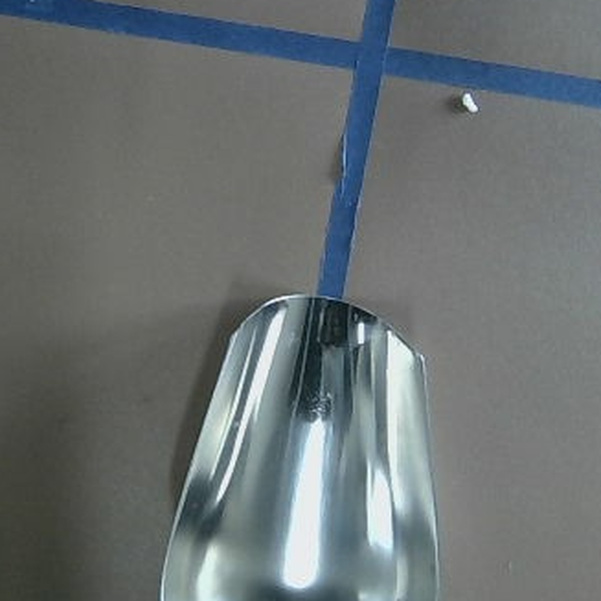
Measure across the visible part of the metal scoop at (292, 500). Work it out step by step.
Actual size ≈ 9.4 cm
Endpoints: (179, 500), (434, 500)
Size in the image = 434 − 179 = 255 px
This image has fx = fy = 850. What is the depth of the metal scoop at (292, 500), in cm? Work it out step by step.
Distance = focal length × actual size / size in the image = 850 × 9.4 / 255 = 31.3 cm
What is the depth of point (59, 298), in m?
0.314
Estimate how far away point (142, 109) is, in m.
0.306
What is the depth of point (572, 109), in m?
0.312
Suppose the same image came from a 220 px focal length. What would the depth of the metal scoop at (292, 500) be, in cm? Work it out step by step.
Distance = focal length × actual size / size in the image = 220 × 9.4 / 255 = 8.1 cm
